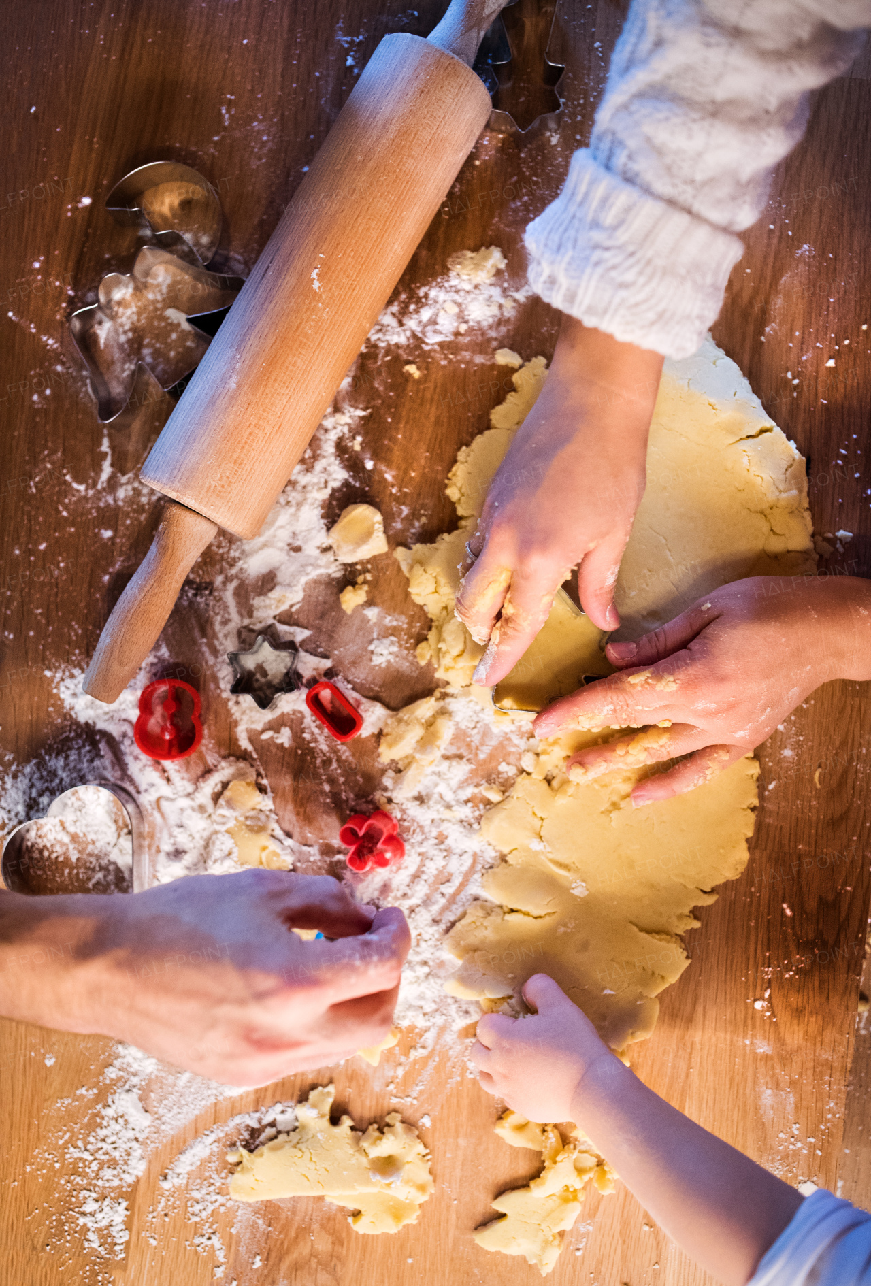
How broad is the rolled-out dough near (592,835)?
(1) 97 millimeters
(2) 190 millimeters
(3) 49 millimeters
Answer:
(2) 190 millimeters
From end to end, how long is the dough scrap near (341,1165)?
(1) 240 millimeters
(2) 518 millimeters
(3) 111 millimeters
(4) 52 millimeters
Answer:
(3) 111 millimeters
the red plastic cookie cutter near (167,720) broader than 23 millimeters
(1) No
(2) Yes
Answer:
(2) Yes
